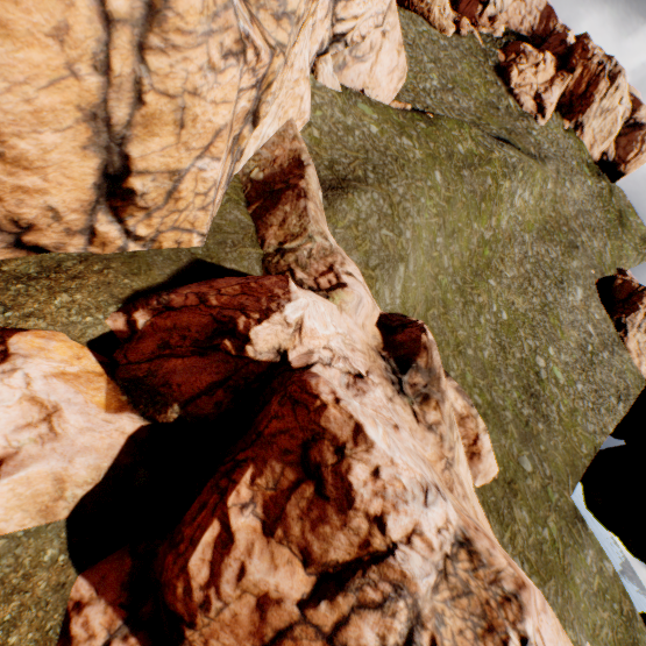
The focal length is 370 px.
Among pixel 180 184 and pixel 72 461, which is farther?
pixel 180 184

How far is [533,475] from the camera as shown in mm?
25791

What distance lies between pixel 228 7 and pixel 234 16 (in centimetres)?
35

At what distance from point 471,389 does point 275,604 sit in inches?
883

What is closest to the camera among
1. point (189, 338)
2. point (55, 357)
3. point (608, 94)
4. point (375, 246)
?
point (55, 357)

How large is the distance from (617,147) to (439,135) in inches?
2293

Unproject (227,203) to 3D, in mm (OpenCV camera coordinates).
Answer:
(-5070, -6355, 20321)

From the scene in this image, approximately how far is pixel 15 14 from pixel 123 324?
854 centimetres

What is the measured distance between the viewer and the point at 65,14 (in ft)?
27.1

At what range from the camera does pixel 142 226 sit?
15.0 m

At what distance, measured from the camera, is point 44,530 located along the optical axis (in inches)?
387

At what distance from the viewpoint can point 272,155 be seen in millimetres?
22518

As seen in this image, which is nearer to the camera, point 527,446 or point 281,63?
point 281,63

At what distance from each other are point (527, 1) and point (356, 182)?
7301 centimetres

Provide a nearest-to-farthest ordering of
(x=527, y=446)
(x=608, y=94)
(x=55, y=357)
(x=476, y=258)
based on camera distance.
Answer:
(x=55, y=357)
(x=527, y=446)
(x=476, y=258)
(x=608, y=94)

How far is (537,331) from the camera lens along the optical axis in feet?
125

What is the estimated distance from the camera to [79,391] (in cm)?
1115

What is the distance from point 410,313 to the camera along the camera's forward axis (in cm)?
2589

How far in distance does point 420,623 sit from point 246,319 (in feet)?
34.4

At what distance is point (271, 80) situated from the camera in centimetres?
1425

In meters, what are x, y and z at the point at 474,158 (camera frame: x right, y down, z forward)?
(15.45, -16.62, 38.31)

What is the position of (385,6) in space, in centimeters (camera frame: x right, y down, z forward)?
(456, -2271, 2772)

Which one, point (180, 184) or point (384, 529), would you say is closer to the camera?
point (384, 529)
